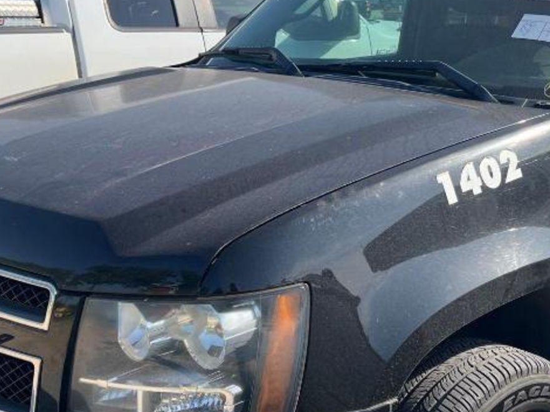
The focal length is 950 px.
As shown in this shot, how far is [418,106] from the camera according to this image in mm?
2647

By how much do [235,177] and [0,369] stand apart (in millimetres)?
663

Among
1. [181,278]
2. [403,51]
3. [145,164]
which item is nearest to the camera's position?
[181,278]

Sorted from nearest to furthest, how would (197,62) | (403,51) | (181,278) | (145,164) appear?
(181,278)
(145,164)
(403,51)
(197,62)

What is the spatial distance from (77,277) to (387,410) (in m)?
0.72

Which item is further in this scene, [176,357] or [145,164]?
[145,164]

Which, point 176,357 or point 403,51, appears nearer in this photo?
point 176,357

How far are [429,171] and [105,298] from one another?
79 cm

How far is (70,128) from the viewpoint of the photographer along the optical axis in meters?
2.69

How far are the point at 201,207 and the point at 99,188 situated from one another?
0.91ft

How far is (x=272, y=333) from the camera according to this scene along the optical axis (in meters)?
1.93

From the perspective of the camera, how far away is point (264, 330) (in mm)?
1926

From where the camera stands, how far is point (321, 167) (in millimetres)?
2213

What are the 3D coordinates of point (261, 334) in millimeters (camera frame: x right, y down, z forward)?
(-25, 259, 1927)

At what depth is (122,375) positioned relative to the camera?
6.48 feet

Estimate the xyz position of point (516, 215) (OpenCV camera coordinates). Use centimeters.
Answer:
(60, 2, 234)

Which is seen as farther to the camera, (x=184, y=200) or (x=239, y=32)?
(x=239, y=32)

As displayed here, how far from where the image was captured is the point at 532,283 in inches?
92.9

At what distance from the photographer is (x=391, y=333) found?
2047mm

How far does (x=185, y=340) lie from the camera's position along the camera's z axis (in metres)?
1.95

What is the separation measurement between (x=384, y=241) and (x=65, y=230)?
0.68m

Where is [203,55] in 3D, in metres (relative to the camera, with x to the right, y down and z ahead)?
(-0.27, -0.58, 3.77)

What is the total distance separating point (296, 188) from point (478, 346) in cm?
65
